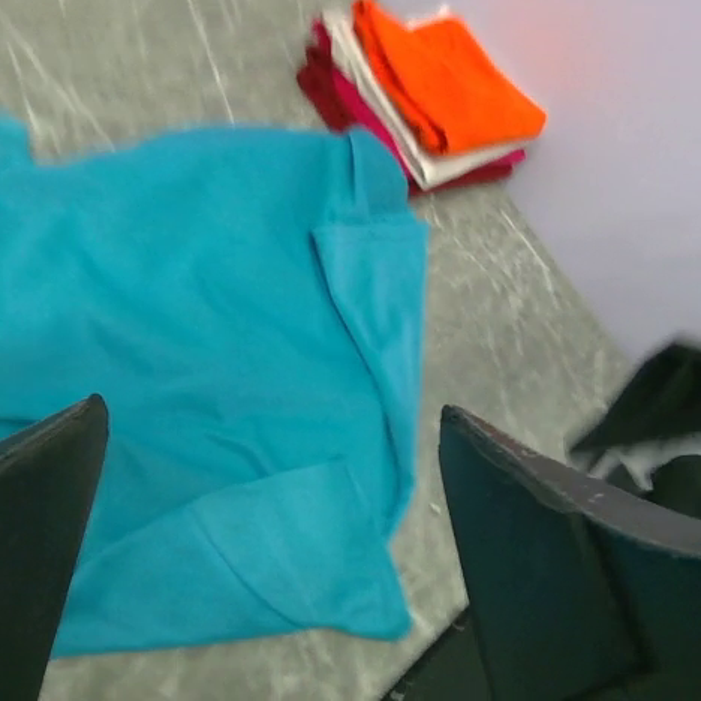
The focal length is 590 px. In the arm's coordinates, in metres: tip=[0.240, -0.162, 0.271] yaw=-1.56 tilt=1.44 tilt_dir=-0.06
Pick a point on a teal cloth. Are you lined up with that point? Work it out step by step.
Teal cloth: at (222, 280)
Spot straight below the gripper: (75, 571)
Offset right in the image ~ 0.073 m
Offset up in the image ~ 0.238 m
Image right, in the arm's axes = (cos(yaw), sin(yaw)) = (cos(-1.56), sin(-1.56)) = (0.011, -1.000)
Image up, in the arm's axes = (-sin(yaw), cos(yaw)) = (1.000, 0.011)
Move = offset right * image right + offset up * image up = 0.073 * (0.011, -1.000) + 0.238 * (1.000, 0.011) = (0.239, -0.070) m
Target = tip + move = (0.240, -0.162) + (0.239, -0.070) = (0.479, -0.232) m
Distance to move = sqrt(0.239**2 + (-0.070)**2) = 0.249 m
Lined up (within 0.02 m)? 0.249 >= 0.02, so no
